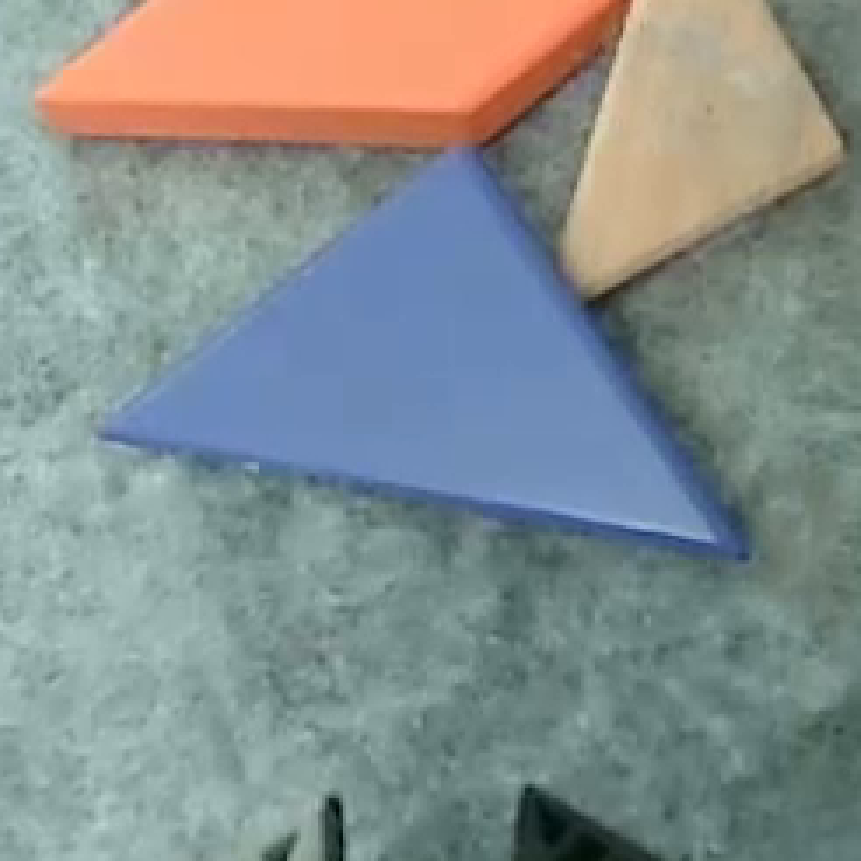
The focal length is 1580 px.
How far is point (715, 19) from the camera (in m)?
0.158
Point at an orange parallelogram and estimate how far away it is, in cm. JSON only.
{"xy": [355, 19], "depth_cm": 16.9}
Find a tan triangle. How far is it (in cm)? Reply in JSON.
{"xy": [694, 96], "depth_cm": 15.8}
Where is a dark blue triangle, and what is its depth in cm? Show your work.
Pixel: (435, 376)
Edge pixels: (423, 499), (486, 169)
Size in the image = sqrt((486 - 423)^2 + (499 - 169)^2) = 336 px
Actual size: about 3.3 cm
Distance from the camera = focal length * actual size / size in the image = 1580 * 3.3 / 336 = 15.5 cm
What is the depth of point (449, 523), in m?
0.162
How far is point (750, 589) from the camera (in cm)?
15.5
